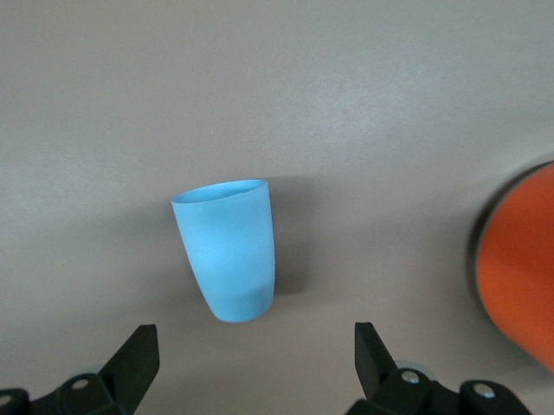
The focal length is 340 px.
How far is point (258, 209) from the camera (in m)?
0.254
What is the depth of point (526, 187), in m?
0.264
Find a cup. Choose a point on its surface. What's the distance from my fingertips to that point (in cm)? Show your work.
Where the fingertips would meet: pixel (257, 330), depth: about 16.4 cm
Cup: pixel (223, 218), depth: about 24.0 cm
Ahead = object depth - fingertip depth = 24.0 - 16.4 = 7.6 cm
Right of the fingertips: about -2.9 cm
Down from the fingertips: about -5.3 cm
Total distance = sqrt(ahead^2 + right^2 + down^2) = sqrt(7.6^2 + (-2.9)^2 + (-5.3)^2) = 9.7 cm
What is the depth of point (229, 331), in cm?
32.5
